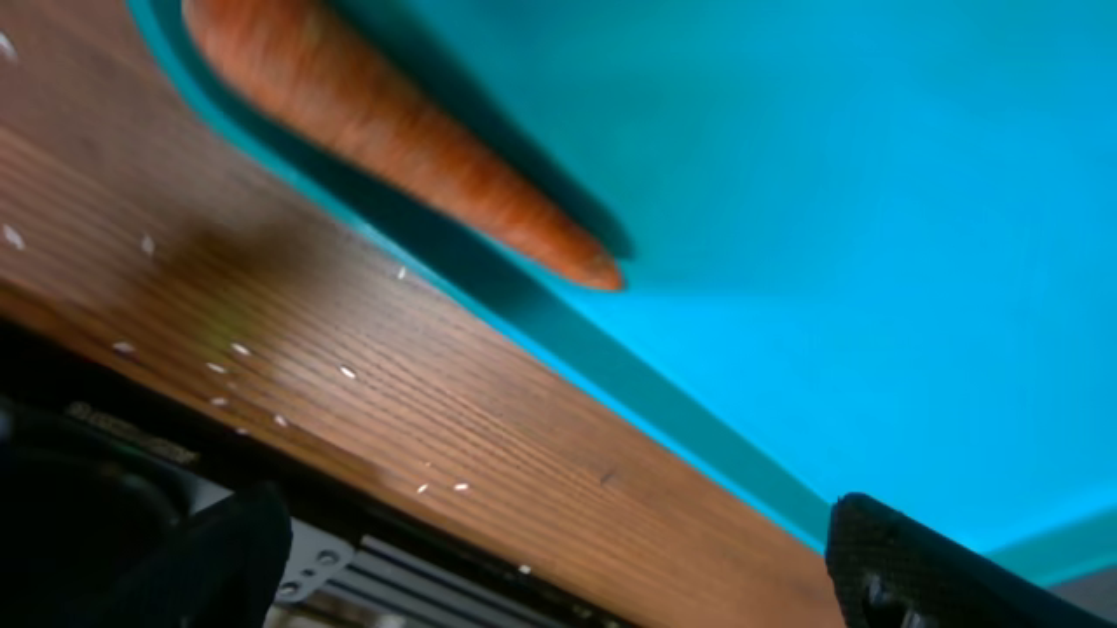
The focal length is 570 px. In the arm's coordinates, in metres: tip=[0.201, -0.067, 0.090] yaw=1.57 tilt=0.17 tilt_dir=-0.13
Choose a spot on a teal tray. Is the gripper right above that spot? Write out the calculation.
Teal tray: pixel (831, 163)
Where the gripper would land: (564, 259)
Error right in the picture ≈ 0.075 m
Error up in the picture ≈ 0.026 m
Picture right, in the arm's axes = (cos(yaw), sin(yaw)) = (cos(1.57), sin(1.57)) = (0.001, 1.000)
Picture up, in the arm's axes = (-sin(yaw), cos(yaw)) = (-1.000, 0.001)
Move = error right × picture right + error up × picture up = 0.075 × (0.001, 1.000) + 0.026 × (-1.000, 0.001) = (-0.026, 0.075) m
Goal = tip + move = (0.201, -0.067) + (-0.026, 0.075) = (0.175, 0.008) m
Length of the move = √((-0.026)² + 0.075²) = 0.079 m
Lined up (within 0.02 m)? 0.079 ≥ 0.02, so no
